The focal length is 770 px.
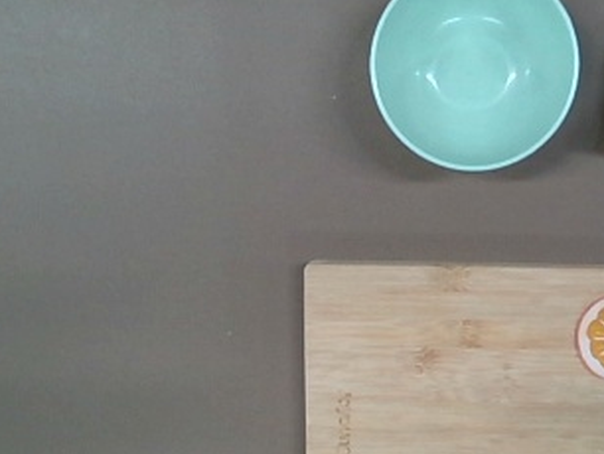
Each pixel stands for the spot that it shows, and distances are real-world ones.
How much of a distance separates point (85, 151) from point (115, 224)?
52mm

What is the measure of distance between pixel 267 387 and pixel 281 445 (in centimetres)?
4.2

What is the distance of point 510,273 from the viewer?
1.582 feet

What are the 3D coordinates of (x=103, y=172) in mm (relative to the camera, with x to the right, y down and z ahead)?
(-129, -36, 537)

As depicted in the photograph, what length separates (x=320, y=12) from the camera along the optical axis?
0.498 meters

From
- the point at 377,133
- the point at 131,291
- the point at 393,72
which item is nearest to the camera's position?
the point at 393,72

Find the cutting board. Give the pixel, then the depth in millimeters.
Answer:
[551,429], 490 millimeters

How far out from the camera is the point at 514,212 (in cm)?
48.9

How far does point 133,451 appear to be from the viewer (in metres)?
0.558

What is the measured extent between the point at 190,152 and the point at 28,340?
6.91 inches

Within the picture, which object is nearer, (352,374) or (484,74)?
(484,74)

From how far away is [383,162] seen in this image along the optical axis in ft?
1.645

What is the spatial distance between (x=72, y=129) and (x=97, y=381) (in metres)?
0.174

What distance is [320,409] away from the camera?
20.38 inches

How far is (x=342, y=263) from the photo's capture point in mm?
505

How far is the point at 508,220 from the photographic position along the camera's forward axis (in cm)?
49.1

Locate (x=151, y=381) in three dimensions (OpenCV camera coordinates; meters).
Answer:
(-0.102, 0.108, 0.549)

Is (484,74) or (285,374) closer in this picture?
(484,74)
